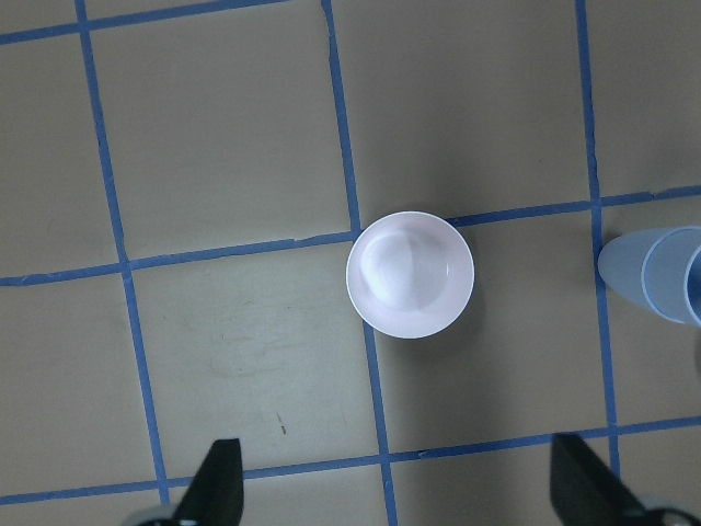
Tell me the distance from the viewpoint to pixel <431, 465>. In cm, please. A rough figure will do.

54 cm

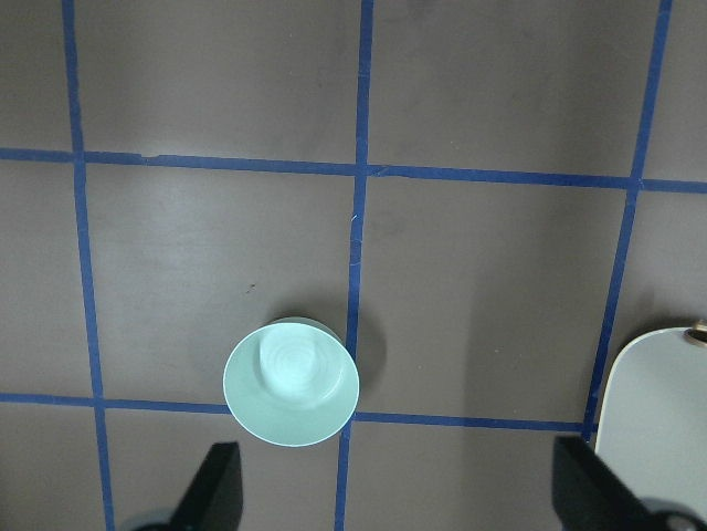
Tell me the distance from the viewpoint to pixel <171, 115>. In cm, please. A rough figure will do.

43 cm

